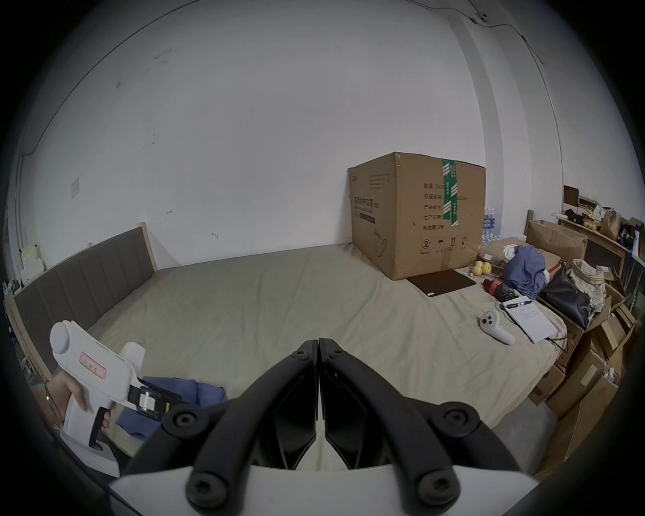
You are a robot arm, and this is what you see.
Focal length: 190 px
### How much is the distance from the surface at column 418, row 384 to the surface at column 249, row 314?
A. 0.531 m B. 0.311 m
A

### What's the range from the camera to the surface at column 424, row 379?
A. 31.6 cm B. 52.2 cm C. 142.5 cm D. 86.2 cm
A

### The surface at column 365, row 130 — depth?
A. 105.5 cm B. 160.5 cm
A

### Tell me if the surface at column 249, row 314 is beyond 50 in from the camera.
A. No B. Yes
A

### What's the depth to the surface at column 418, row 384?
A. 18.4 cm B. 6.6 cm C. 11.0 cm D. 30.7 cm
D

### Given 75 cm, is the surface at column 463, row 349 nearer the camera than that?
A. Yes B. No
A

